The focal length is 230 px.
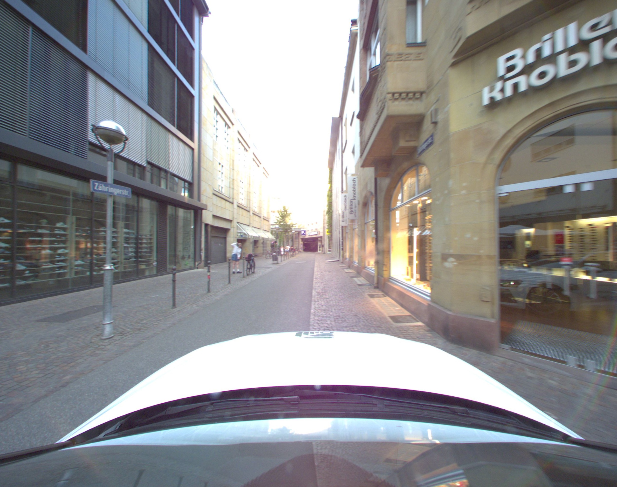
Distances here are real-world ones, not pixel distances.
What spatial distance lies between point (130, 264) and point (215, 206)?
7.75 meters

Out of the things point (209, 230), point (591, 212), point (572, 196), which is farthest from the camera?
point (209, 230)

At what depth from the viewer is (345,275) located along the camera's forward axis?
1141 centimetres

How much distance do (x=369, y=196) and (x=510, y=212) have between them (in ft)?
32.1

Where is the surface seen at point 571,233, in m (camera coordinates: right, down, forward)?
(8.40, -0.32, 7.36)

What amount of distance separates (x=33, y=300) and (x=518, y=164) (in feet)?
40.9

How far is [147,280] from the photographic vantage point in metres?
10.5

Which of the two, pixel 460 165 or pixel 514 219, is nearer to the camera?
pixel 460 165

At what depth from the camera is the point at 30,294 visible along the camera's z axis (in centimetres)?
663

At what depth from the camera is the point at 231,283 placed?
389 inches

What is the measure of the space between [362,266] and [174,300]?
7858 millimetres

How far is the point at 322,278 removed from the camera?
10745 mm

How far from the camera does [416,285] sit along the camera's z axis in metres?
5.39

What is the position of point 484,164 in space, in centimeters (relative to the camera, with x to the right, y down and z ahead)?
(248, -110, 327)

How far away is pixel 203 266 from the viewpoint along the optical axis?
16.1 meters

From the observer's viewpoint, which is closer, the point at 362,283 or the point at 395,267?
the point at 395,267

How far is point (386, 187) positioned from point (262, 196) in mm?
27629

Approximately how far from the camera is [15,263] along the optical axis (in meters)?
6.35

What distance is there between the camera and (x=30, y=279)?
25.2 feet

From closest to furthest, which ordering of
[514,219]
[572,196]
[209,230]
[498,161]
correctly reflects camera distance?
[498,161]
[572,196]
[514,219]
[209,230]

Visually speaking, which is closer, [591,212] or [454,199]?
[454,199]

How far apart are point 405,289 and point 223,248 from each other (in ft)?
61.0

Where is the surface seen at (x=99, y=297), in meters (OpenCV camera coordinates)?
(-6.18, 1.59, 7.01)
